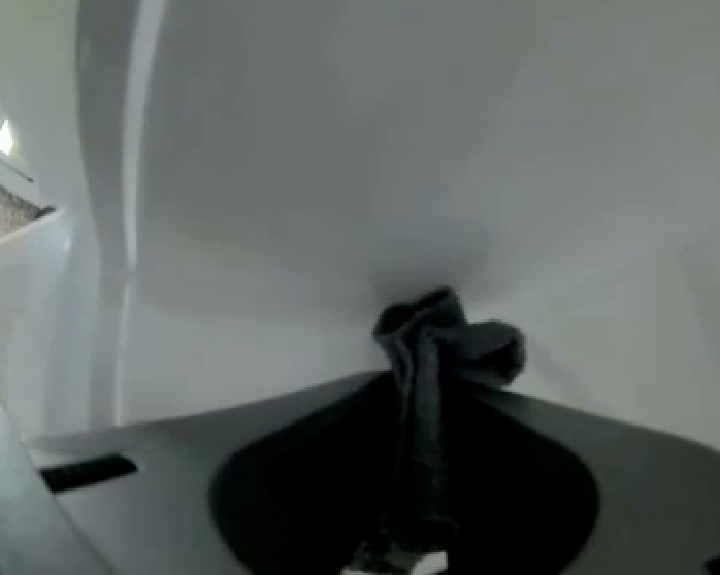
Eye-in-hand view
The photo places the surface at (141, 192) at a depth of 10.6 cm.
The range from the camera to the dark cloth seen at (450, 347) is 10.8 cm.
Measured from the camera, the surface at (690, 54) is 6.6 cm away.
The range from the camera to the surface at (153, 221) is 11.2 cm.
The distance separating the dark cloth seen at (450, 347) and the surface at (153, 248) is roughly 11.9 cm.
